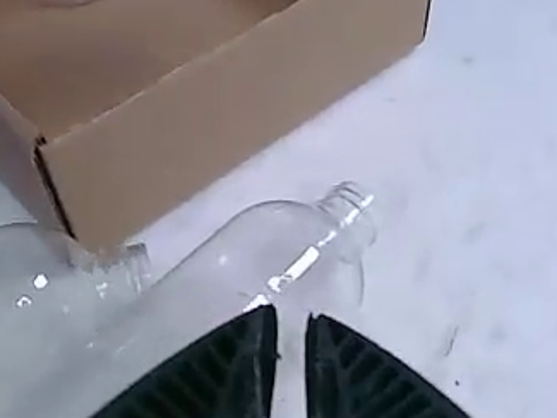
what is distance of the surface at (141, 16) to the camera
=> 309 millimeters
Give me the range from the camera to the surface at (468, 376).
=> 201 millimeters
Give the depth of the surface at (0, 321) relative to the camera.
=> 220 millimeters
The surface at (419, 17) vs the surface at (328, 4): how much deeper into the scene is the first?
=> 39 millimeters
